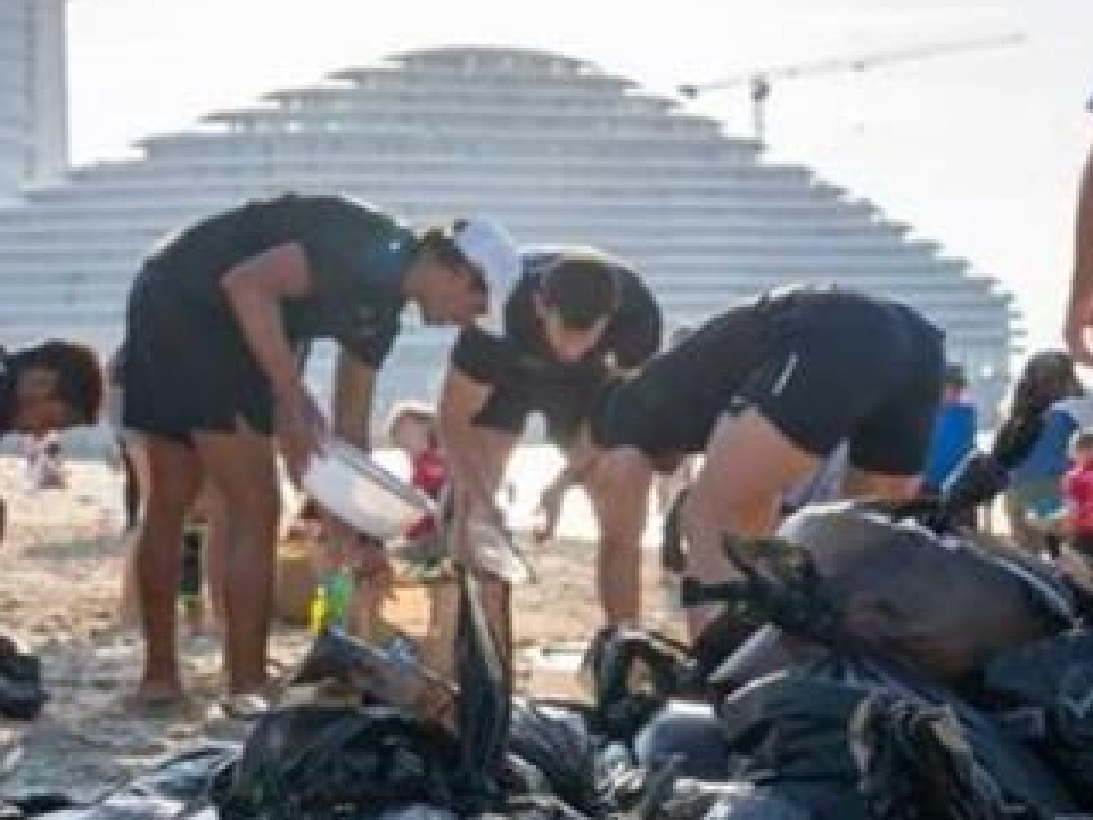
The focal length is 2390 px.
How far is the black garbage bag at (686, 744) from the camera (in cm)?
335.0
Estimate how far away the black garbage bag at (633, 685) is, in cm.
370.1
